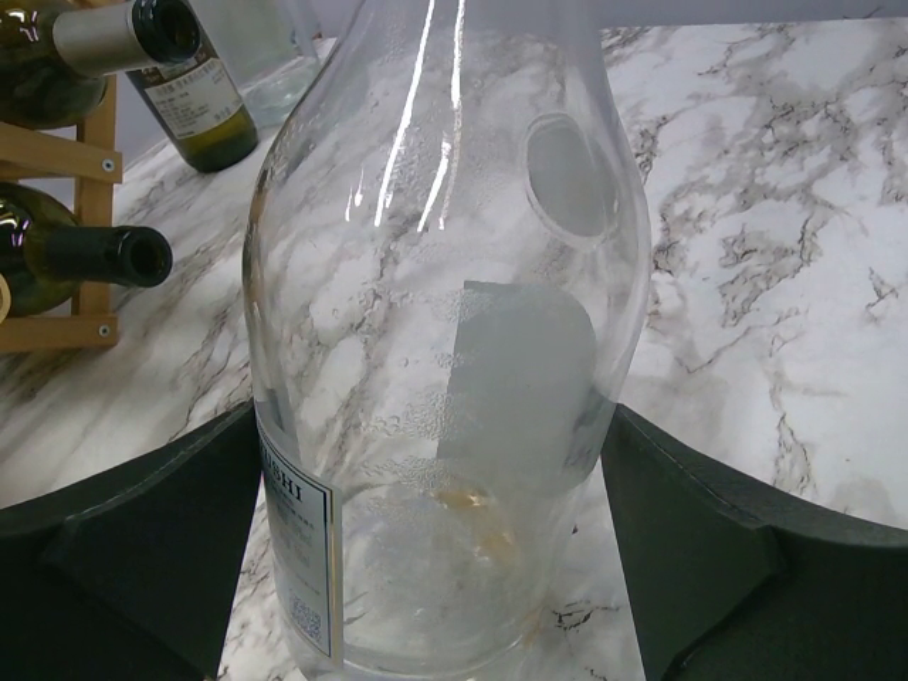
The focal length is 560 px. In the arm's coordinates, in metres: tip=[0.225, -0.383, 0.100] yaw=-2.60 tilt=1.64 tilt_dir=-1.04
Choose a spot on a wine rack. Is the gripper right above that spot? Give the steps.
Wine rack: at (33, 155)
Spot straight below the gripper: (496, 556)
Offset right in the image: about -0.232 m
Offset up in the image: about 0.200 m
Image right, in the arm's axes = (cos(yaw), sin(yaw)) = (cos(-2.60), sin(-2.60)) = (-0.857, -0.516)
Image up, in the arm's axes = (-sin(yaw), cos(yaw)) = (0.516, -0.857)
Move = offset right * image right + offset up * image up = -0.232 * (-0.857, -0.516) + 0.200 * (0.516, -0.857) = (0.302, -0.052) m
Goal = tip + move = (0.225, -0.383) + (0.302, -0.052) = (0.527, -0.435) m
Distance to move = sqrt(0.302^2 + (-0.052)^2) = 0.306 m
Lined up (within 0.02 m)? 0.306 >= 0.02, so no
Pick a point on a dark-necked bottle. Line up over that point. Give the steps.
Dark-necked bottle: at (48, 254)
Spot straight below the gripper: (496, 556)
Offset right in the image: about -0.210 m
Offset up in the image: about 0.139 m
Image right, in the arm's axes = (cos(yaw), sin(yaw)) = (cos(-2.60), sin(-2.60)) = (-0.857, -0.516)
Image up, in the arm's axes = (-sin(yaw), cos(yaw)) = (0.516, -0.857)
Move = offset right * image right + offset up * image up = -0.210 * (-0.857, -0.516) + 0.139 * (0.516, -0.857) = (0.252, -0.011) m
Goal = tip + move = (0.225, -0.383) + (0.252, -0.011) = (0.477, -0.394) m
Distance to move = sqrt(0.252^2 + (-0.011)^2) = 0.252 m
Lined up before moving (within 0.02 m)? 0.252 >= 0.02, so no
